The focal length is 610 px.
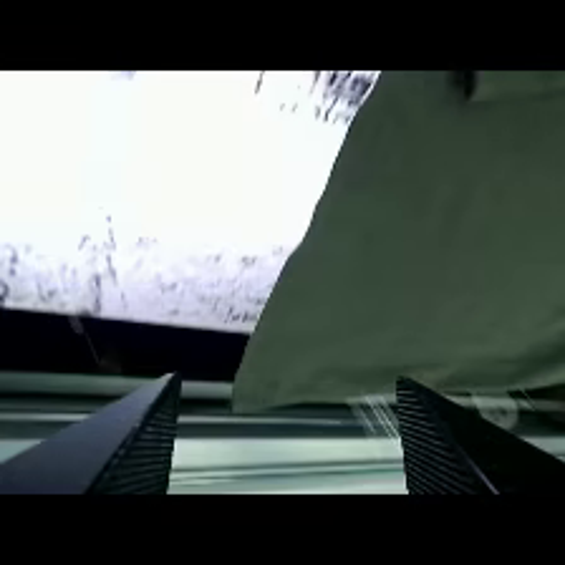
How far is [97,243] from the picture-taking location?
9.64 inches

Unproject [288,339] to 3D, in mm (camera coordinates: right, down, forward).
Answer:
(14, 25, 324)

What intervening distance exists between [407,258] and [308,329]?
64 mm

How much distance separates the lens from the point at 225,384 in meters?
0.330

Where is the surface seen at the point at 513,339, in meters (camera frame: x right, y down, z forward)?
(0.170, 0.032, 0.412)

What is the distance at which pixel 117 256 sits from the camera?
0.828 feet

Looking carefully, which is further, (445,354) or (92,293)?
(445,354)

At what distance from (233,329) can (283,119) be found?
0.362ft

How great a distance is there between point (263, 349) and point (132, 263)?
9.4cm

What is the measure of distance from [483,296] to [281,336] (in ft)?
0.434

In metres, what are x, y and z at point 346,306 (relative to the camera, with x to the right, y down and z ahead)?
(0.045, 0.008, 0.325)

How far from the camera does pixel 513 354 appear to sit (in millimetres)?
426

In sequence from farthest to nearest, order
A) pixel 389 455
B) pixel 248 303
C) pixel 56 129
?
pixel 389 455
pixel 248 303
pixel 56 129

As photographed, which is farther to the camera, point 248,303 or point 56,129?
point 248,303

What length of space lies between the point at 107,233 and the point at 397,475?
1.083 feet

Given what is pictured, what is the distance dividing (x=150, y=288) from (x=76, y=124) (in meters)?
0.082

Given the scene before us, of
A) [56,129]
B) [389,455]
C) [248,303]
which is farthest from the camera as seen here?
[389,455]

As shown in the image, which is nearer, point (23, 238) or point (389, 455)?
point (23, 238)

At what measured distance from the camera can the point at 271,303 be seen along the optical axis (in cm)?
30.2

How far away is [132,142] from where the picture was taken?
0.224 metres

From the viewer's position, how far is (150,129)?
22.3 centimetres

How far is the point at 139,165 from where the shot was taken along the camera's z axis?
23.1 cm

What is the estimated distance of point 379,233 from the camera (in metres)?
0.297
